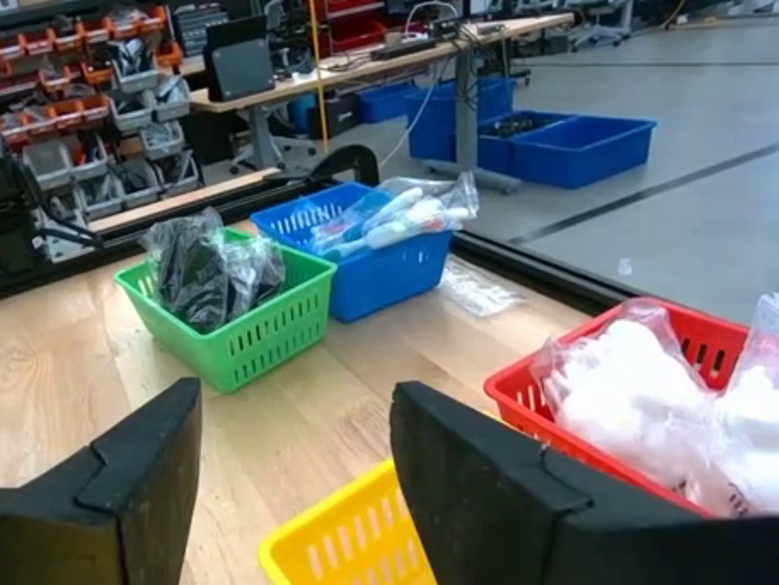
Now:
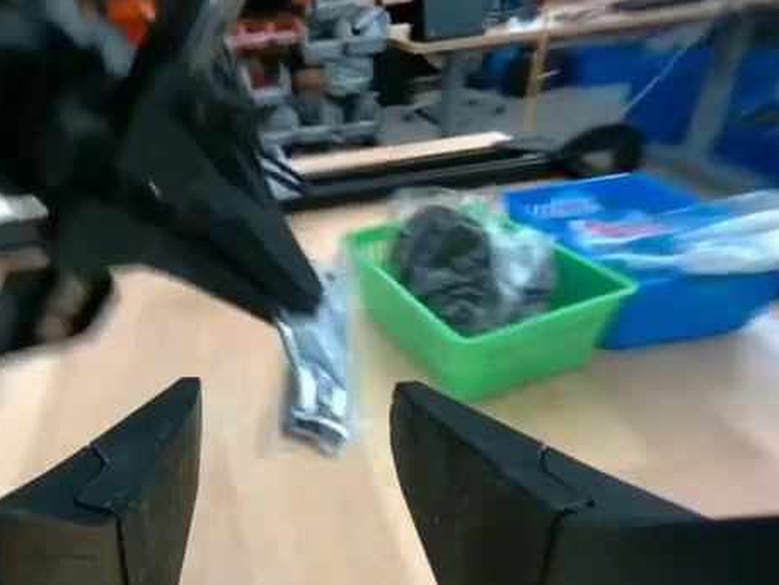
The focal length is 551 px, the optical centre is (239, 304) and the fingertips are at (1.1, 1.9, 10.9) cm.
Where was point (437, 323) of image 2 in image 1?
[184, 327]
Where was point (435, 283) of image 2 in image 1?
[186, 297]
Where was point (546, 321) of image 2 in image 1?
[267, 308]
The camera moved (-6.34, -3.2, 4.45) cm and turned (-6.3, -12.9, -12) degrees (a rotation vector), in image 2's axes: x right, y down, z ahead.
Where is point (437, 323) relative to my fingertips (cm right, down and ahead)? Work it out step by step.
In image 1: (184, 327)
Lens distortion: small
With the camera's turn undone = (184, 327) rotated by (6.3, 12.9, 12) degrees = (311, 268)
Disparity in x = 311 − 437 = -126 px
Pixels from centre = 311 − 239 = 72 px
Depth = (focal length × move right − pixels from centre × move ahead) ÷ disparity = (551 × (-6.34) − 72 × 4.45) ÷ (-126) = (-3493.34 − 320.4) ÷ (-126) = -3813.74 ÷ (-126) = 30.3 cm
Right of the camera = (x − centre x) × depth ÷ focal length = (437 − 239) × 30.3 ÷ 551 = 10.9 cm
Down from the camera = (y − centre y) × depth ÷ focal length = (323 − 304) × 30.3 ÷ 551 = 1.0 cm
Offset = (right, down, depth) − fingertips = (10.9, 1.0, 30.3) − (1.1, 1.9, 10.9) = (9.8, -0.9, 19.4) cm
Would closing now pinch that exact spot? no
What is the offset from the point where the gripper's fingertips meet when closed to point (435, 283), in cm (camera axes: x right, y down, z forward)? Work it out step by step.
In image 1: (186, 297)
Lens distortion: small
With the camera's turn undone = (186, 297) rotated by (6.3, 12.9, 12) degrees = (319, 238)
Disparity in x = 319 − 435 = -116 px
Pixels from centre = 319 − 239 = 80 px
Depth = (focal length × move right − pixels from centre × move ahead) ÷ disparity = (551 × (-6.34) − 80 × 4.45) ÷ (-116) = (-3493.34 − 356) ÷ (-116) = -3849.34 ÷ (-116) = 33.2 cm
Right of the camera = (x − centre x) × depth ÷ focal length = (435 − 239) × 33.2 ÷ 551 = 11.8 cm
Down from the camera = (y − centre y) × depth ÷ focal length = (283 − 304) × 33.2 ÷ 551 = -1.3 cm
Offset = (right, down, depth) − fingertips = (11.8, -1.3, 33.2) − (1.1, 1.9, 10.9) = (10.7, -3.2, 22.3) cm
Would closing now pinch that exact spot? no
